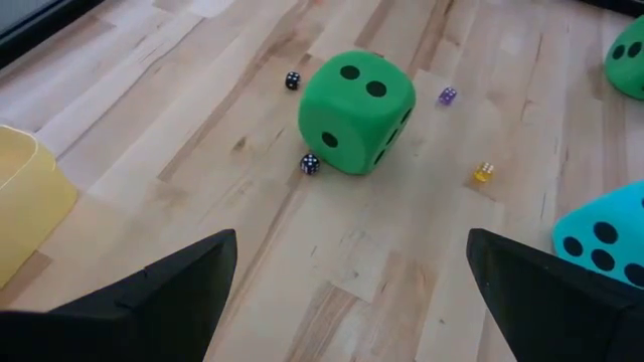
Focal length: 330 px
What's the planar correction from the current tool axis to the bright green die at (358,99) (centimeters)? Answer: Move 2 cm to the right and 3 cm up.
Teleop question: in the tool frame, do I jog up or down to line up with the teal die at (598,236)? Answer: In the tool frame, pointing straight at the teal die at (598,236) requires the gripper to move down.
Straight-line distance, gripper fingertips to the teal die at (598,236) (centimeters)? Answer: Estimated at 24 cm.
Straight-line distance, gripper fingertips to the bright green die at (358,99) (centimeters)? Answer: Estimated at 17 cm.
